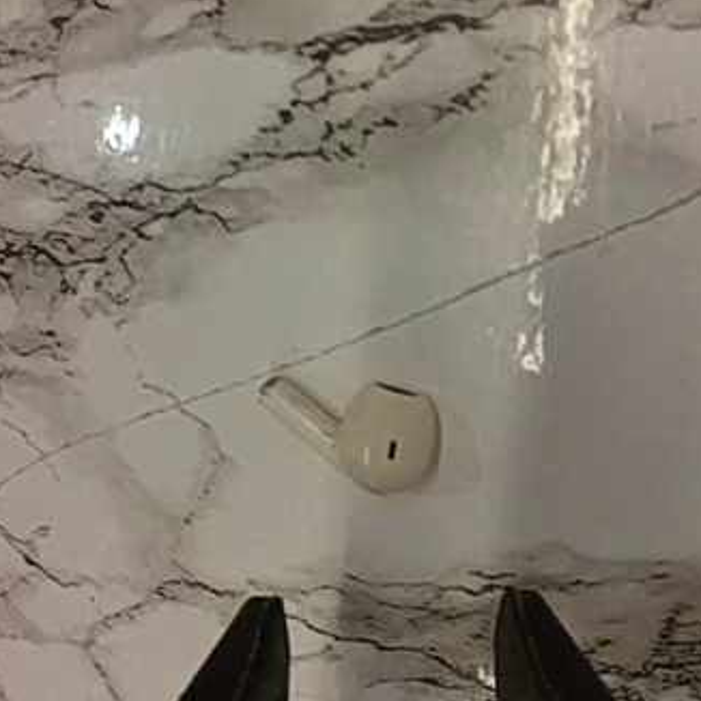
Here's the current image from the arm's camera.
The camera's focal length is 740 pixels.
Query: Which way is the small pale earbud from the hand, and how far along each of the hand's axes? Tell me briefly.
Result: I'd say 0.1cm left, 0.5cm up and 3.5cm forward.
